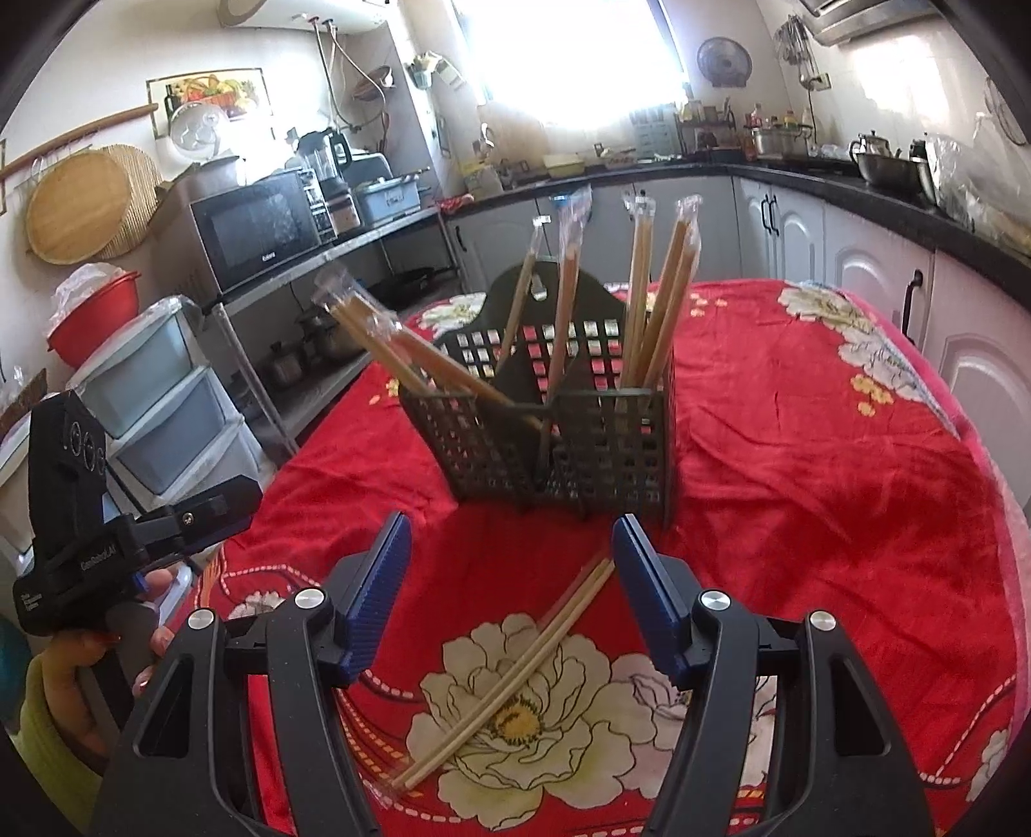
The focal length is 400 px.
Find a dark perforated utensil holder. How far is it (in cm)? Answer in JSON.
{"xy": [610, 463], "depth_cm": 23.3}
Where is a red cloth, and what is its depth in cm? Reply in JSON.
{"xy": [828, 489], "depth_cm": 19.7}
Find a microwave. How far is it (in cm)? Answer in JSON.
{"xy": [223, 242], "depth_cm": 68.9}
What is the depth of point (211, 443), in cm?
71.8
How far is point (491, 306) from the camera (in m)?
0.277
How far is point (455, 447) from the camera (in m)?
0.281
